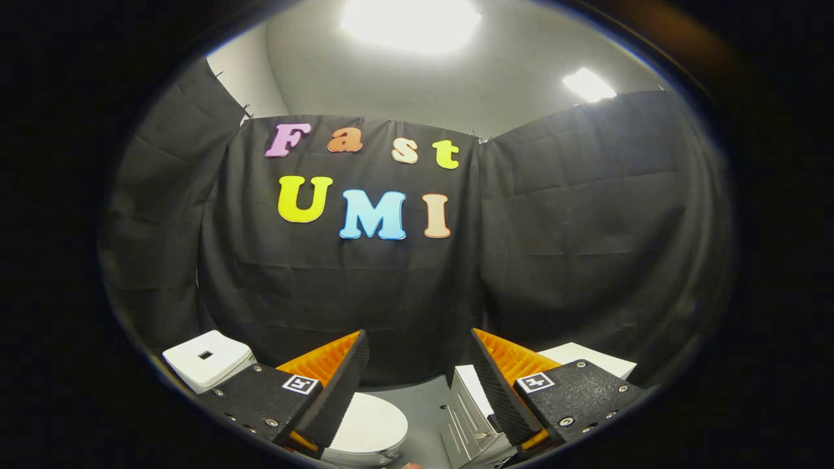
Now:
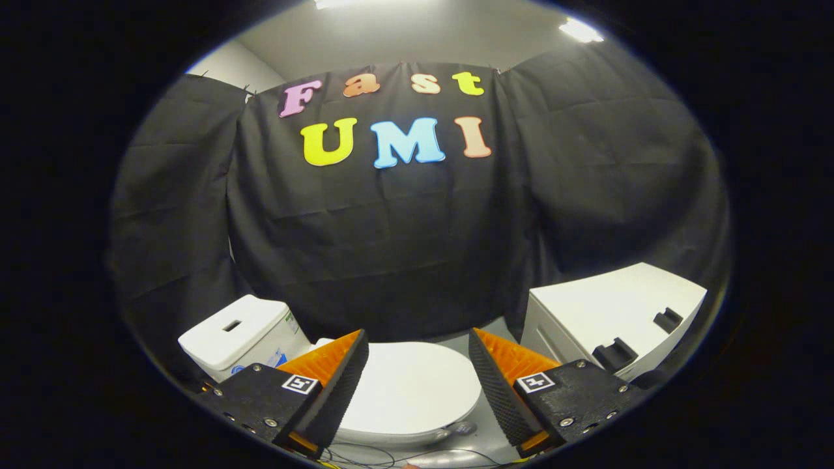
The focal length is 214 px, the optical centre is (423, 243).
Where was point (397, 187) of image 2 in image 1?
[356, 259]
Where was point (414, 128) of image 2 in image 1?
[383, 202]
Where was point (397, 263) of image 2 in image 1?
[346, 326]
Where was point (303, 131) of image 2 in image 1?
[282, 180]
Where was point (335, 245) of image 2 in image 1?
[292, 301]
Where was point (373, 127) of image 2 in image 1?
[345, 193]
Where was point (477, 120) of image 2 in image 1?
[443, 198]
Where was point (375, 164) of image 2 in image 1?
[340, 233]
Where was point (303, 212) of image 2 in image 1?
[268, 263]
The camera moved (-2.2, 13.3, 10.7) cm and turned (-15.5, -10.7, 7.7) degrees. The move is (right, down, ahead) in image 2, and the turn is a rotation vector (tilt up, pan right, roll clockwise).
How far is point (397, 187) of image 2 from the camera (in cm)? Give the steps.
In image 1: (356, 259)
Lens distortion: too large to triangulate
Depth by eye ≈ 100.9 cm
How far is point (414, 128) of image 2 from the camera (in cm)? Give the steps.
In image 1: (383, 202)
Lens distortion: too large to triangulate
Depth by eye ≈ 99.5 cm
